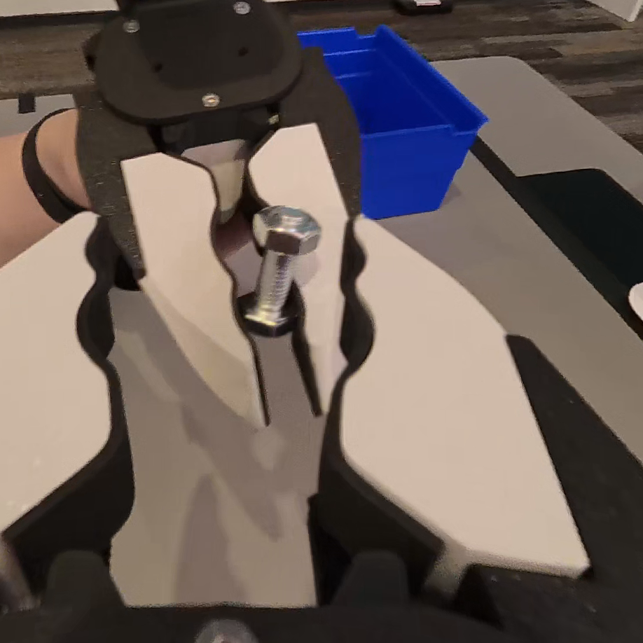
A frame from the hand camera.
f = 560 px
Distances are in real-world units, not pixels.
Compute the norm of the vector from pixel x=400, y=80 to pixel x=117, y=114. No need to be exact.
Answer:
About 47 cm apart.
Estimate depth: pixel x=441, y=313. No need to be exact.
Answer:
10 cm.
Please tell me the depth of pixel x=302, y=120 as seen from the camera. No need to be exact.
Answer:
Estimated at 19 cm.
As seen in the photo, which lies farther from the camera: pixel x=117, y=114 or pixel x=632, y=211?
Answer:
Looks like pixel x=632, y=211.
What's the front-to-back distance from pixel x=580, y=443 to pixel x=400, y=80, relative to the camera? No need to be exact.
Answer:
Looks like 50 cm.
